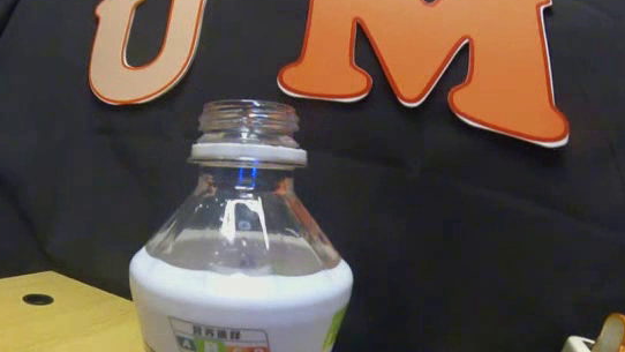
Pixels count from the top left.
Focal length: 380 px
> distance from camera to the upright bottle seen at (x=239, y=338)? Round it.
0.07 meters.
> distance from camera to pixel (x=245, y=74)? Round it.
0.47 meters.
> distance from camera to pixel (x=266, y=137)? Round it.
0.09 meters.
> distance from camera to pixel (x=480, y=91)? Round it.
0.38 meters.
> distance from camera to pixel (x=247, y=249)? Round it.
0.08 meters.
